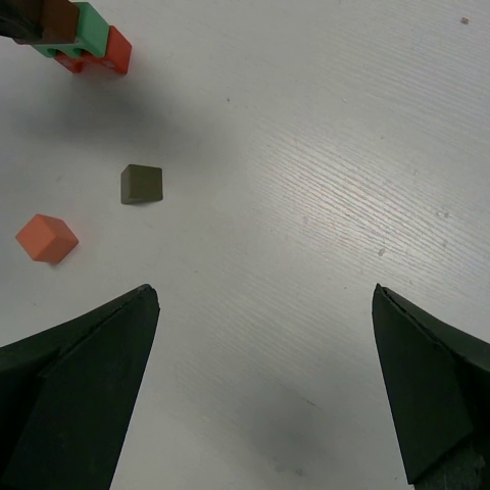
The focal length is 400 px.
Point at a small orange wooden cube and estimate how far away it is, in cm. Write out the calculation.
Location: (46, 237)
Endpoints: (29, 221), (64, 257)
Apparent size = √((64 − 29)² + (257 − 221)²) = 50 px
Physical size ≈ 4.1 cm
Distance from the camera = focal length × physical size / apparent size = 400 × 4.1 / 50 = 32.8 cm
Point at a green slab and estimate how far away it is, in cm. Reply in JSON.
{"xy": [93, 28], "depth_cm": 32.2}
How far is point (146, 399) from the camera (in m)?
0.334
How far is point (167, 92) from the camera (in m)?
0.359
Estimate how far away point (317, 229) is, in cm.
32.2
